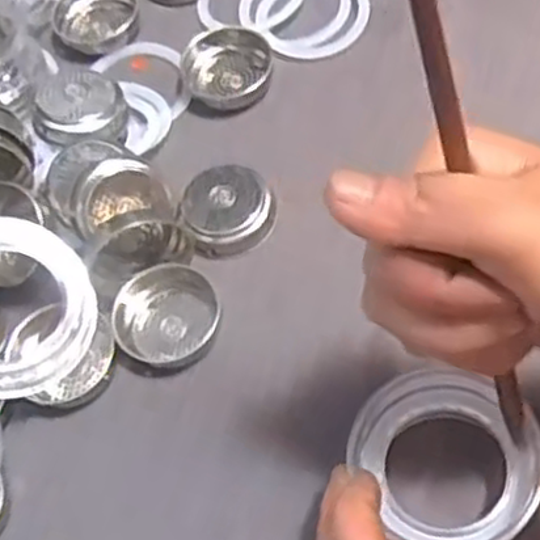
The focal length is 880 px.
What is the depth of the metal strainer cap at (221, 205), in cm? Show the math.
Opposite edges: (178, 209), (276, 209)
Actual size ≈ 4.4 cm
Size in the image = 276 − 178 = 98 px
Distance = focal length × actual size ÷ size in the image = 880 × 4.4 ÷ 98 = 39.5 cm
